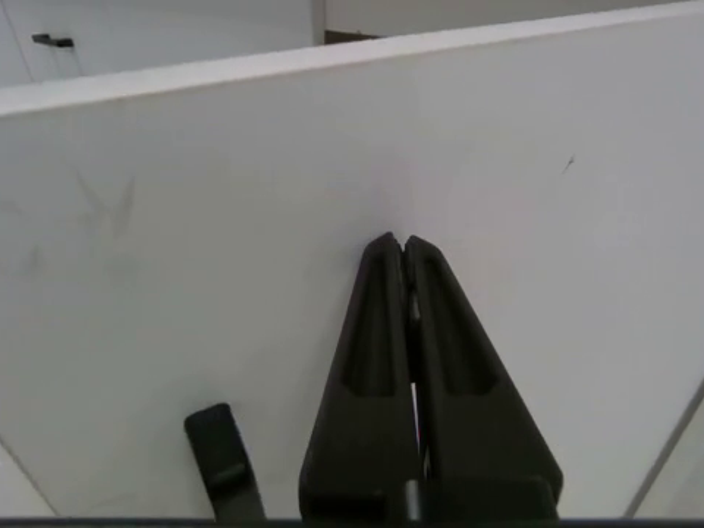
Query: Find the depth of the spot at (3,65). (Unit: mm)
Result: 1024 millimetres
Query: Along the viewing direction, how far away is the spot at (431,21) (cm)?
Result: 36.2 centimetres
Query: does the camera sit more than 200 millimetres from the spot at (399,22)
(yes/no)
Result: yes
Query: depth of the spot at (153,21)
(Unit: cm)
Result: 62.3 centimetres
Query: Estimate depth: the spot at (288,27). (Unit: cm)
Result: 46.1 centimetres
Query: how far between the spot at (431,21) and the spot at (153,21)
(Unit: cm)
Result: 43.1 centimetres
